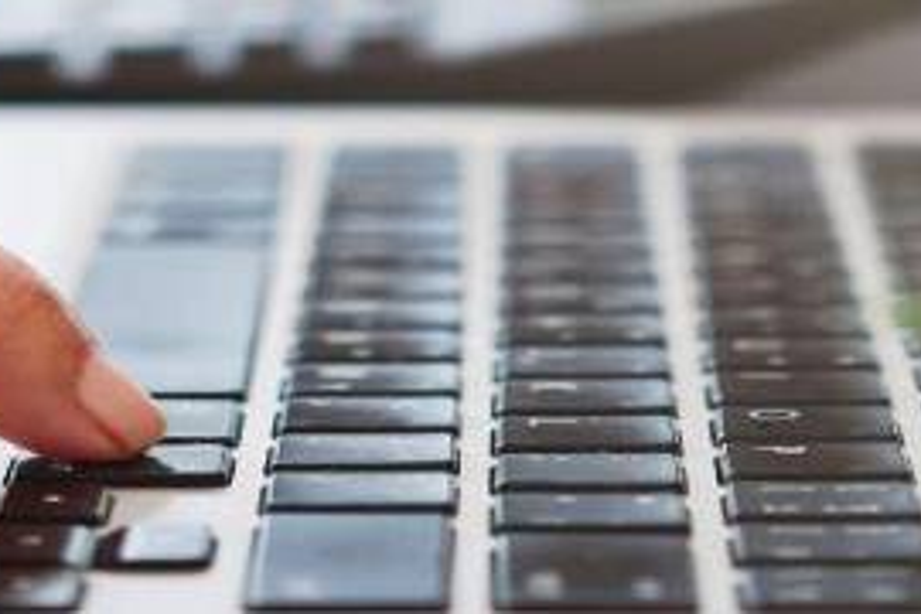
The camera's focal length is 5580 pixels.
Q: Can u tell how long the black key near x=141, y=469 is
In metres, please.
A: I make the black key near x=141, y=469 about 0.017 meters.
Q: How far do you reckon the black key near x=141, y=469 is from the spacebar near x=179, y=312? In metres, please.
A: Straight line: 0.059 meters.
